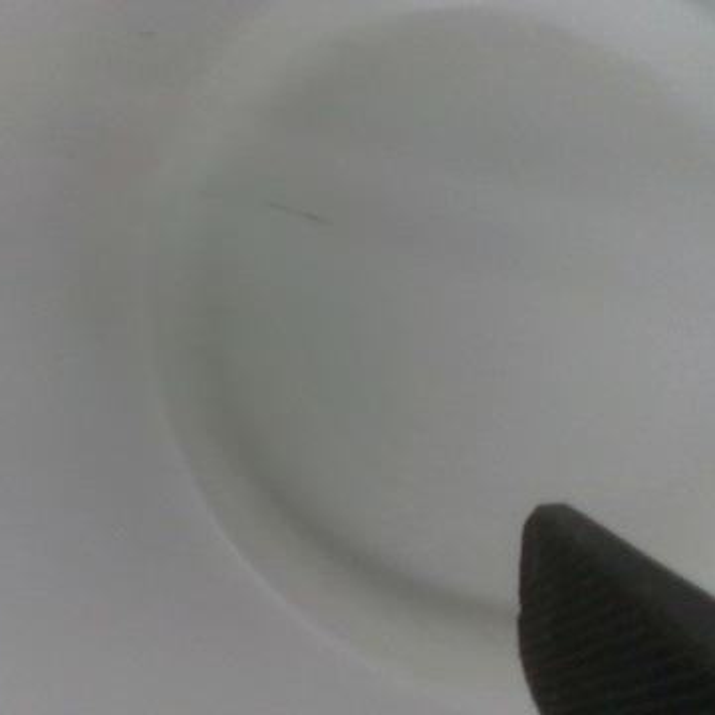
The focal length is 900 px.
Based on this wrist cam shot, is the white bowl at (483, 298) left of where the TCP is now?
no

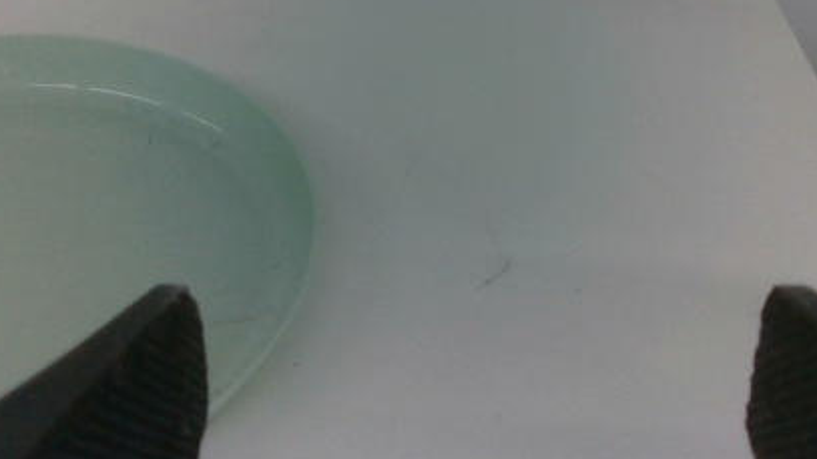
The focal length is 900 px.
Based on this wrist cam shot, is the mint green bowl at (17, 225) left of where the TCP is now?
yes

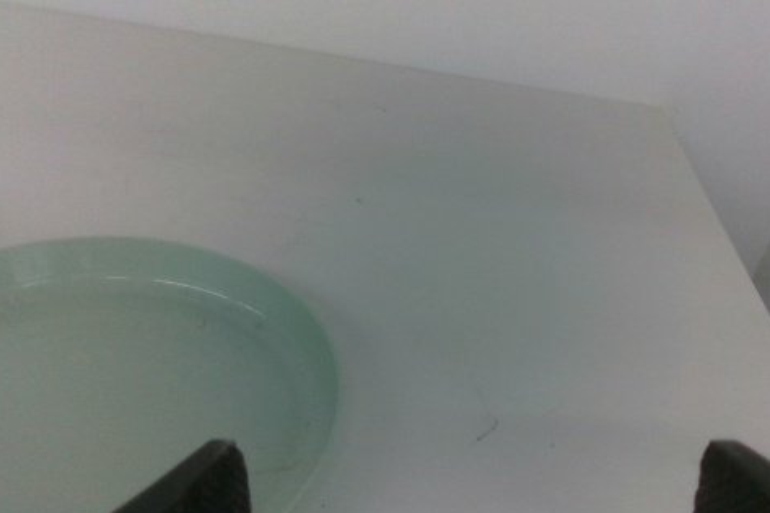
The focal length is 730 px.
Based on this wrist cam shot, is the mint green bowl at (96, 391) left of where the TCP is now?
yes

